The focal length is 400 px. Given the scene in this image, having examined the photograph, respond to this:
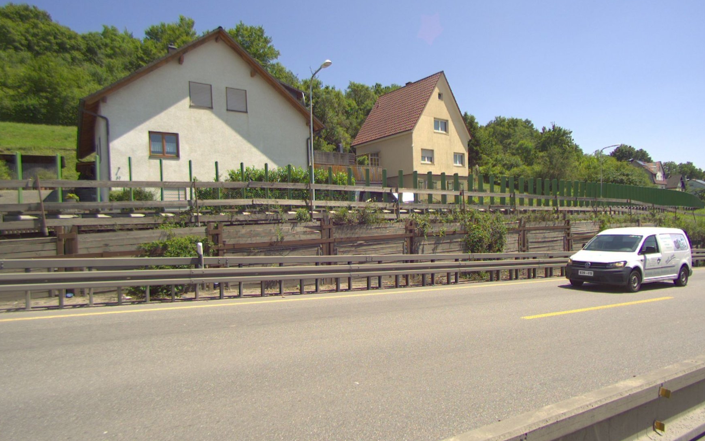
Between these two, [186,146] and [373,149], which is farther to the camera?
[373,149]

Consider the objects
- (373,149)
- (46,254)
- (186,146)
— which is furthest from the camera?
(373,149)

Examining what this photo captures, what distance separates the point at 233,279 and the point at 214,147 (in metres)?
14.3

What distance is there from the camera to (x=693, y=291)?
10784 mm

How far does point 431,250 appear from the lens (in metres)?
12.4

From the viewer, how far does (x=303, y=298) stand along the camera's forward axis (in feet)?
28.9

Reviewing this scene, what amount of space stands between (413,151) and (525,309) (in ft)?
86.9

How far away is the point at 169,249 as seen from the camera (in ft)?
29.8

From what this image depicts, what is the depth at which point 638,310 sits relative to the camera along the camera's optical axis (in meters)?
8.07

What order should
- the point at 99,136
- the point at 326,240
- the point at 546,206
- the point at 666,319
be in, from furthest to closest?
1. the point at 99,136
2. the point at 546,206
3. the point at 326,240
4. the point at 666,319

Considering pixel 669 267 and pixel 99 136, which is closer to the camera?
pixel 669 267

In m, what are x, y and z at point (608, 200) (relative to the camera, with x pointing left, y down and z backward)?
(-14.38, -1.06, -22.77)

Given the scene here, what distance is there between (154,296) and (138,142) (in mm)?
14271

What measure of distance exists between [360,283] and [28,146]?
3797 centimetres

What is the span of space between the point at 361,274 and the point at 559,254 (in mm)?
10507

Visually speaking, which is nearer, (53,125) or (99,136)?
(99,136)

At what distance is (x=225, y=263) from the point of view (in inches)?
388

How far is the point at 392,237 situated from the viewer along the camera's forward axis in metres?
12.5

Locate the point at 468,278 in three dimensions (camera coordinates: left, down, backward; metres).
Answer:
(-3.76, 1.82, -13.03)

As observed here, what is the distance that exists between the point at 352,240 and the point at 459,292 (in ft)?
11.0

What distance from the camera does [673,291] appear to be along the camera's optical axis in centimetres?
1076

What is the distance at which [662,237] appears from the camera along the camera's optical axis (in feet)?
42.0

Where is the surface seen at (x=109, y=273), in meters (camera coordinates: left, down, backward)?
(4.81, 1.01, -7.74)
